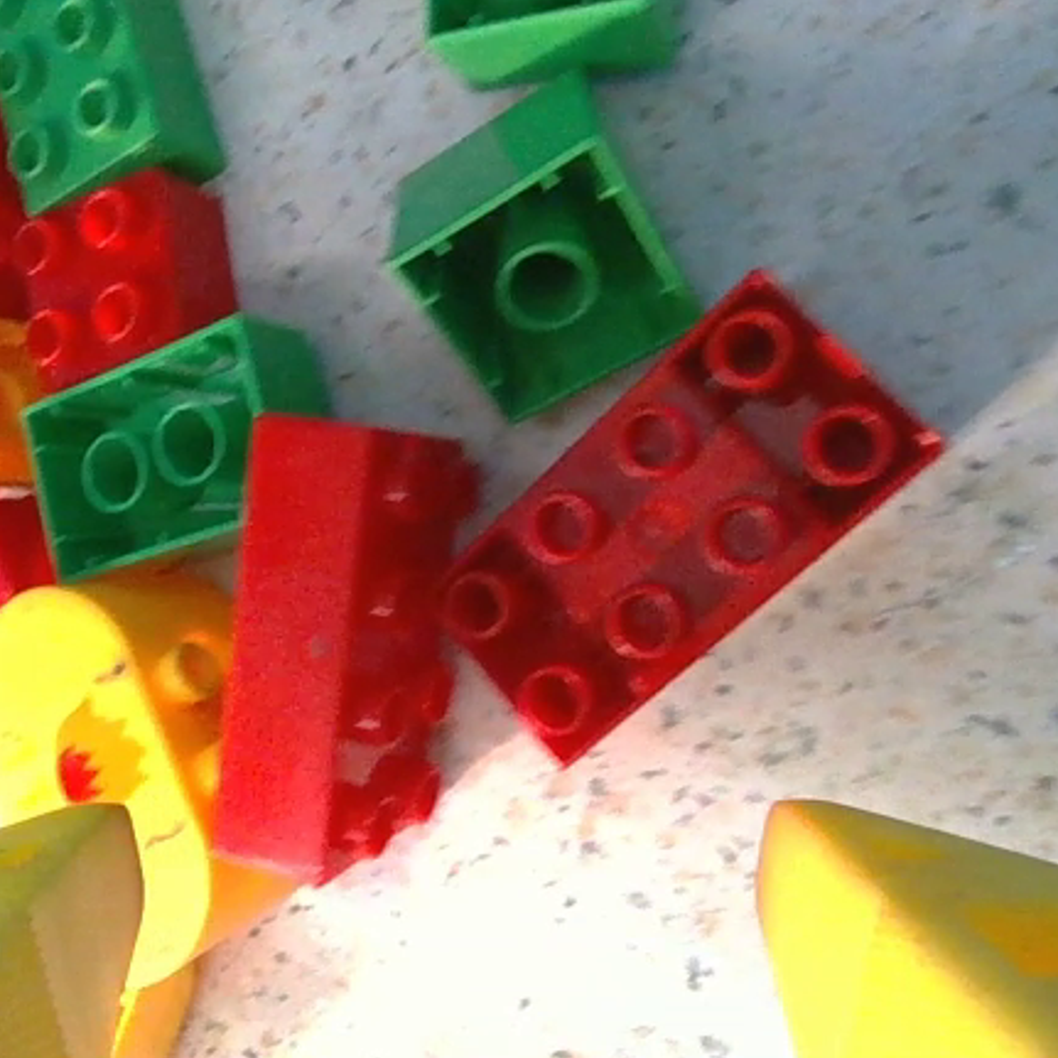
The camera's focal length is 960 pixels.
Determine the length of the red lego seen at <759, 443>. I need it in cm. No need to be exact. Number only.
6
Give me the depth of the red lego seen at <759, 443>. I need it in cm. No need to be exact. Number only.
12
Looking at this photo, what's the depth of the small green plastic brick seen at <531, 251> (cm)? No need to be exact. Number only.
13
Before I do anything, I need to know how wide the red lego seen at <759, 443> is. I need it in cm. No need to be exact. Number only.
3
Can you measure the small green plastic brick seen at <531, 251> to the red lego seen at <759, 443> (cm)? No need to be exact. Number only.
4
